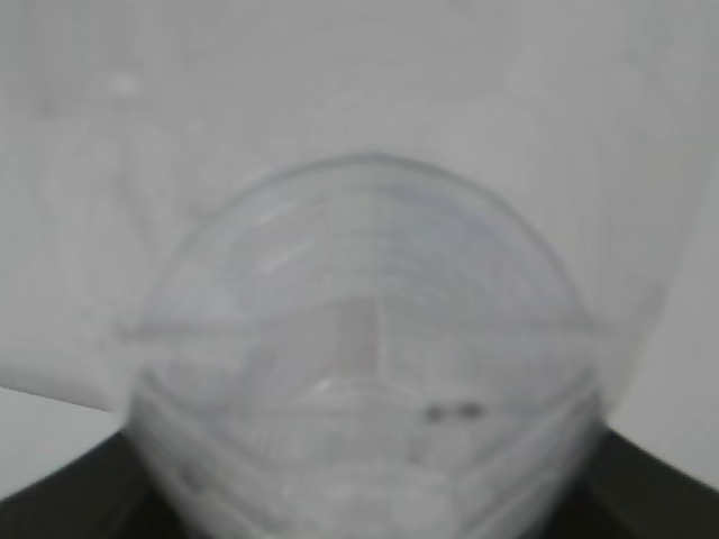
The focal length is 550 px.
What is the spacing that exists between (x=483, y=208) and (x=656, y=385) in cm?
17.7

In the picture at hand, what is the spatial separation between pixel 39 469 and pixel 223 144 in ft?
0.843

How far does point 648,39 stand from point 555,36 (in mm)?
48

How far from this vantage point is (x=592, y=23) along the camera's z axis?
1.002 ft

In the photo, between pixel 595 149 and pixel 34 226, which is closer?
pixel 595 149

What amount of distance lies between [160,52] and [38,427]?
28.6 centimetres

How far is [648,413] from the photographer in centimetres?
38.6

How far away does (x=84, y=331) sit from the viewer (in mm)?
423

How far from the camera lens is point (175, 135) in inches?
13.37

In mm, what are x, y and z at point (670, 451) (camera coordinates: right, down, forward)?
(221, 145, 398)

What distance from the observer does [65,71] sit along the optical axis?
33.7cm

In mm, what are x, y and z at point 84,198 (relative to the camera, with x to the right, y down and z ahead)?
(-183, -34, 367)

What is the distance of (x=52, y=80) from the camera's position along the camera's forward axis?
340 millimetres

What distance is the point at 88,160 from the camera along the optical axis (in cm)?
35.8

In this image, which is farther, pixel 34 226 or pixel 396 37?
pixel 34 226

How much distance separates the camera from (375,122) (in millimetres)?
330

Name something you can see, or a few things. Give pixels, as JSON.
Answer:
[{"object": "bottle", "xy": [360, 338]}]
